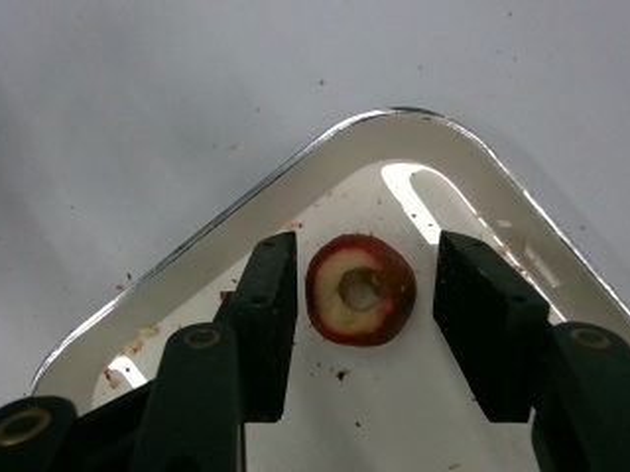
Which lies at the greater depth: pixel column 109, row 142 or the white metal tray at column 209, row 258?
pixel column 109, row 142
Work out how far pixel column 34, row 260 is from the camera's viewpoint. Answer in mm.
147 mm
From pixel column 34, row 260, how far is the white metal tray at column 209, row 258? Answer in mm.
67 mm
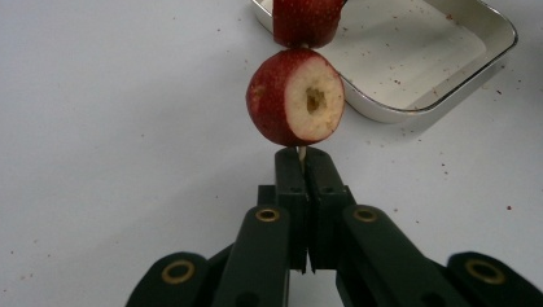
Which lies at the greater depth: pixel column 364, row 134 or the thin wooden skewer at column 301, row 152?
pixel column 364, row 134
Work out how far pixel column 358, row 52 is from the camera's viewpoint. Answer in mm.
188 mm
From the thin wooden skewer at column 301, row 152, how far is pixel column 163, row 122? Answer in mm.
85 mm
